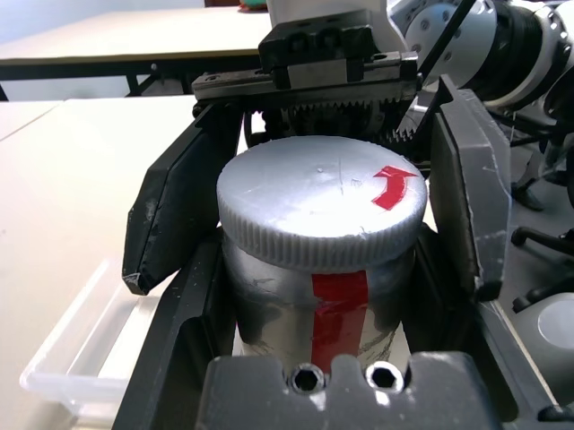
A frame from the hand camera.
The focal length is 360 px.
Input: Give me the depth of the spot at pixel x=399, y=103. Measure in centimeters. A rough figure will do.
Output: That's 13 centimeters.
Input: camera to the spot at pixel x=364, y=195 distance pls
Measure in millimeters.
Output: About 90 millimeters.
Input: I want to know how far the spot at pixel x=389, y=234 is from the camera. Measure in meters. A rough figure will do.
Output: That's 0.08 meters.
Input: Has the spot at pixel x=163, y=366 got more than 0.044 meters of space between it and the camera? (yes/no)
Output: Yes
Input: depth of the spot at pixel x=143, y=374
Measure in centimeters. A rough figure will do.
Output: Roughly 7 centimeters from the viewpoint.
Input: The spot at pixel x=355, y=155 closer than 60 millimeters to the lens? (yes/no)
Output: No
